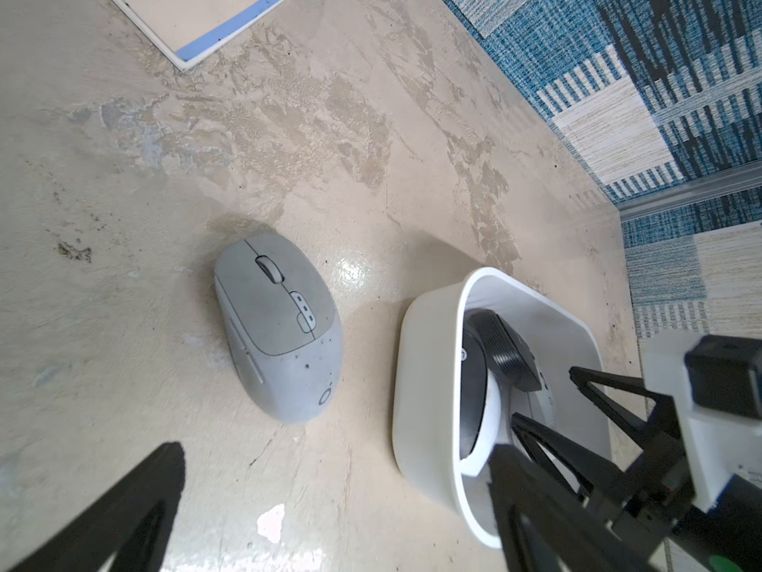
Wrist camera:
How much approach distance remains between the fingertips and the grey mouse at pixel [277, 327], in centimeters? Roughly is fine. Roughly 7 cm
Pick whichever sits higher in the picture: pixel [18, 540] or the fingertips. The fingertips
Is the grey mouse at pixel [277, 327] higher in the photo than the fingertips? Yes
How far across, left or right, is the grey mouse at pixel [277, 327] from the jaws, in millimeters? 32 mm to the left
